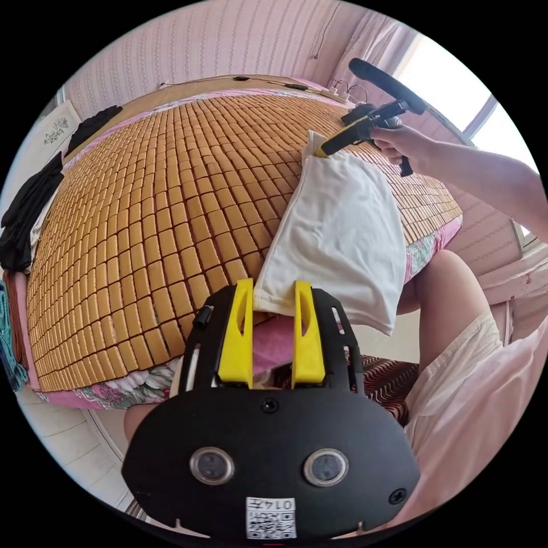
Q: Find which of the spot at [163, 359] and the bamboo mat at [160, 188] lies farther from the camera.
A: bamboo mat at [160, 188]
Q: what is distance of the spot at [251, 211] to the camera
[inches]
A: 9.2
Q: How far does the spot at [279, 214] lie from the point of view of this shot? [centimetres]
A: 24.2
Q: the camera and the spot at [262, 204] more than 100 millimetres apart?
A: yes
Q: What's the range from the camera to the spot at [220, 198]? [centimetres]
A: 23.4
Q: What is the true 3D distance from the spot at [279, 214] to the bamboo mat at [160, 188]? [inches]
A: 8.9
